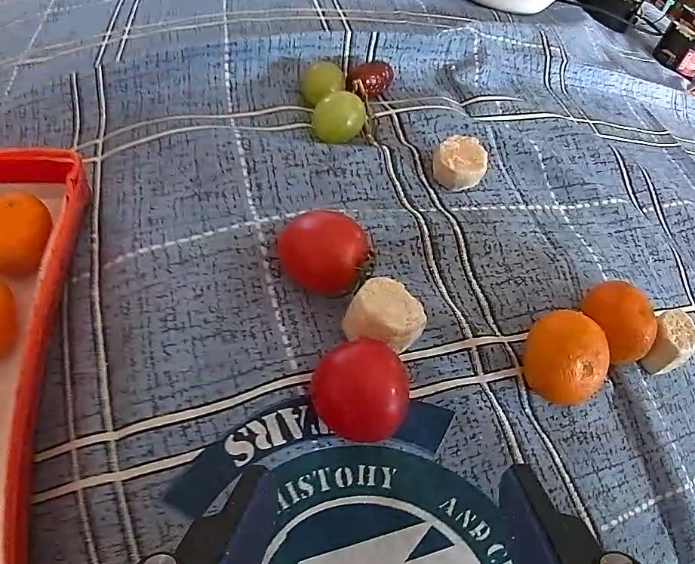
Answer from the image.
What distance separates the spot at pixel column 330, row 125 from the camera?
21.9 cm

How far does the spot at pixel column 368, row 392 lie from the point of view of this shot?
13.9 cm

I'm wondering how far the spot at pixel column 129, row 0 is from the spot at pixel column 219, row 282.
30.3 cm

